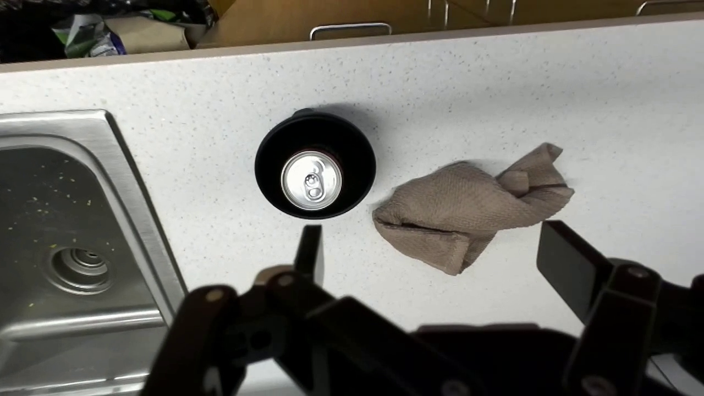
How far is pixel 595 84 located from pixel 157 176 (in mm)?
502

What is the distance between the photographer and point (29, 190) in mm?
570

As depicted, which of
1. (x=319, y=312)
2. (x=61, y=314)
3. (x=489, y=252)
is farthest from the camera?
(x=61, y=314)

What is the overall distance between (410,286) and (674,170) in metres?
0.380

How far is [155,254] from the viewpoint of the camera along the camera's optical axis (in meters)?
0.527

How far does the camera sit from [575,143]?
0.486 metres

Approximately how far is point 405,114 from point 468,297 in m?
0.335

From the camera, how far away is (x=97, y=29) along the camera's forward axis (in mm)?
758

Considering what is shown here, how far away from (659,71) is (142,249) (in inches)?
25.48

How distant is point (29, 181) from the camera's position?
0.554 metres

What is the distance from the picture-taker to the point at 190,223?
50.5 cm

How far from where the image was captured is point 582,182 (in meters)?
0.520

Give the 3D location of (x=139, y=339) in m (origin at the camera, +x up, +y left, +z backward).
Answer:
(-0.250, 0.384, -0.720)

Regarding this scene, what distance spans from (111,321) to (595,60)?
2.778 ft

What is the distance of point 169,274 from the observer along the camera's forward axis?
0.548 m

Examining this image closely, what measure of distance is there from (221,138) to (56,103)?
0.523 feet

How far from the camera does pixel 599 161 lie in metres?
0.505

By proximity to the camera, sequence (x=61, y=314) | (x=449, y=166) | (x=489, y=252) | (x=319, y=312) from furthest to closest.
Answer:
(x=61, y=314)
(x=489, y=252)
(x=449, y=166)
(x=319, y=312)

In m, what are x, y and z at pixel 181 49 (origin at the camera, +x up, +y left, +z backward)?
(0.287, 0.332, -0.773)

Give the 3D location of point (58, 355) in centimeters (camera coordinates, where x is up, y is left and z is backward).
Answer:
(-26.9, 51.1, -69.6)

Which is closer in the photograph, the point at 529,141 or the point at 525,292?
the point at 529,141

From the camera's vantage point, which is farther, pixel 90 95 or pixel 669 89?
pixel 669 89

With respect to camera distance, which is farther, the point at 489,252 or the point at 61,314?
the point at 61,314
